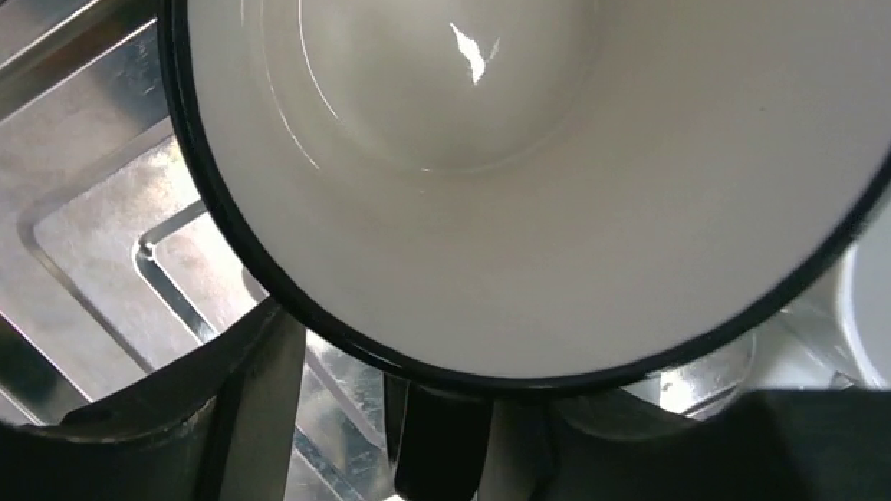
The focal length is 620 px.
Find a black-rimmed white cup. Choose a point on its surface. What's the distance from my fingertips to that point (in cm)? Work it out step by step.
Where the fingertips would meet: at (380, 304), depth ~ 14.9 cm
Black-rimmed white cup: at (554, 99), depth ~ 13.5 cm
Ahead = object depth - fingertip depth = 13.5 - 14.9 = -1.4 cm
Right of the fingertips ~ 3.8 cm
Down from the fingertips ~ -4.6 cm
Straight-line distance = sqrt(ahead**2 + right**2 + down**2) = sqrt((-1.4)**2 + 3.8**2 + (-4.6)**2) = 6.1 cm
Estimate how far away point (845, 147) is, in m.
0.077
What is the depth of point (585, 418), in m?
0.073
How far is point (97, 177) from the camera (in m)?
0.169
